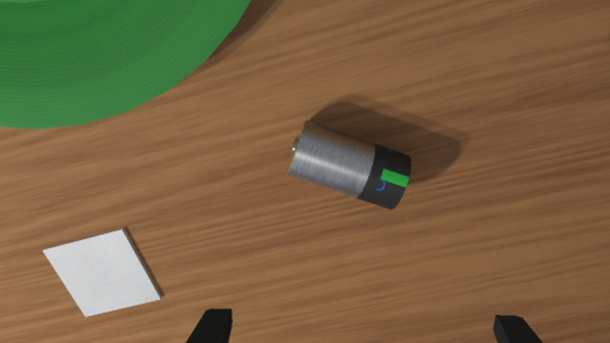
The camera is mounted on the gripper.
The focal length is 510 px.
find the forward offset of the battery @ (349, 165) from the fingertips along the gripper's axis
~9 cm
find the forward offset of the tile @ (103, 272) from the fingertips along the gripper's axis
~12 cm
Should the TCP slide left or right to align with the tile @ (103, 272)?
left
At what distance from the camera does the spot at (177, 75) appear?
~21 cm
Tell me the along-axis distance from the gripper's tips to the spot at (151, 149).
~12 cm
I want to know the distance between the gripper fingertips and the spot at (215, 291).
~17 cm
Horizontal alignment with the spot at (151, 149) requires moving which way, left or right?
left
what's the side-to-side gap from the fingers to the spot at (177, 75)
left 7 cm
